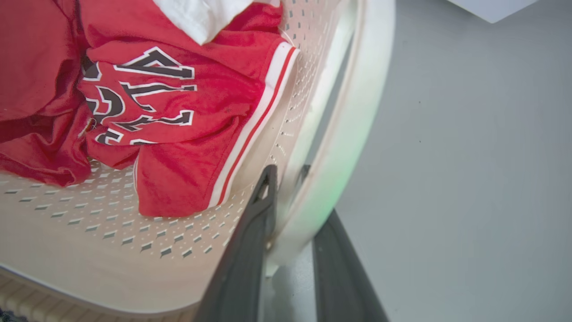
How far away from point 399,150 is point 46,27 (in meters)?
0.424

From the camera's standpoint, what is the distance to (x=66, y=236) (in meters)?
0.148

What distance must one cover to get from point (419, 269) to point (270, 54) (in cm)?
39.7

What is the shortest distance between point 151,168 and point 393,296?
40.7 centimetres

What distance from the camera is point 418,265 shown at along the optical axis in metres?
0.354

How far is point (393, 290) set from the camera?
0.358m

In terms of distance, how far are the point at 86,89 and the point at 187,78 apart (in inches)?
3.43

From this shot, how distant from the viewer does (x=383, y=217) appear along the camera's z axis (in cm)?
34.7

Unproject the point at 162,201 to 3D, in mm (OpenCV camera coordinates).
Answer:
(-99, 34, 178)

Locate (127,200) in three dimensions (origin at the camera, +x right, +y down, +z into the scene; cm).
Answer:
(-13.5, 3.6, 18.8)

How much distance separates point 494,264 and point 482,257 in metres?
0.030

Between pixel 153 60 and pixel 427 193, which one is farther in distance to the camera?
pixel 427 193

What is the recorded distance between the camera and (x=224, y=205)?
20.0 centimetres

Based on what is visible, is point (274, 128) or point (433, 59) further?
point (433, 59)

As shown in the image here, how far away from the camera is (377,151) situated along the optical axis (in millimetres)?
339

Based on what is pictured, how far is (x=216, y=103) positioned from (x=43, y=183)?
0.158m

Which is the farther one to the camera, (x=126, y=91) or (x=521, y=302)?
(x=521, y=302)

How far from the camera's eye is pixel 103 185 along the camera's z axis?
0.633ft

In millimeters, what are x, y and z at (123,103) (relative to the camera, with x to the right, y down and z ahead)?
(-134, -46, 180)

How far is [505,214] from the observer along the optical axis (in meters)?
0.349

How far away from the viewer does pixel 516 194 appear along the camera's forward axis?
34.6 centimetres
